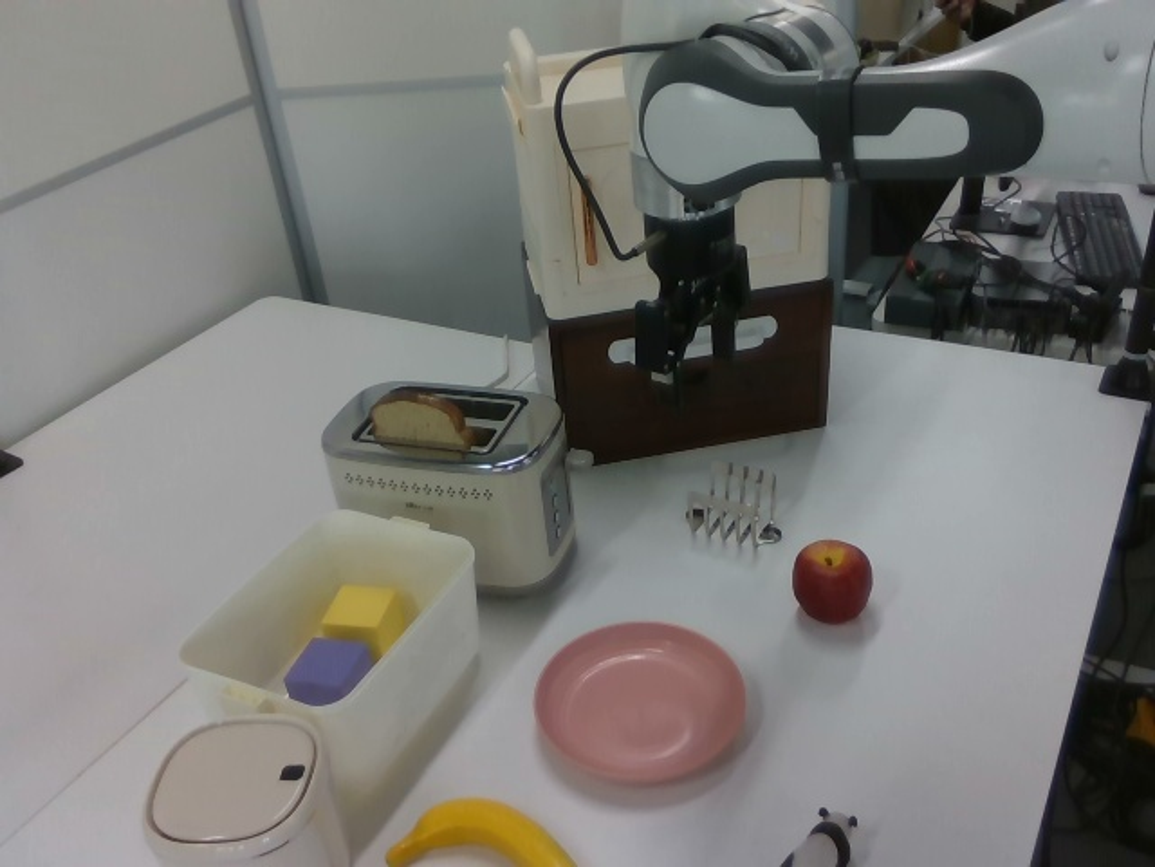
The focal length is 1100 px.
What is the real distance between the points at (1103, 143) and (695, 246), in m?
0.333
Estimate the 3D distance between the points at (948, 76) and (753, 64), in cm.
12.9
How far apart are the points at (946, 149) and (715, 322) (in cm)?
38.2
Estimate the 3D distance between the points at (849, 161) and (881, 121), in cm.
3.2
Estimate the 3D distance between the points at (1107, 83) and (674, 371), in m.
0.418
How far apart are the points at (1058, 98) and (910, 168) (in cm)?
8.6
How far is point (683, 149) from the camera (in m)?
0.715
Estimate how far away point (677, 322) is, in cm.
93.5
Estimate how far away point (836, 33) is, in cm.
76.7
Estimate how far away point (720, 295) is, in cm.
94.4
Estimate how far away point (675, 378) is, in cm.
93.9
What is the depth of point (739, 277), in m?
0.982
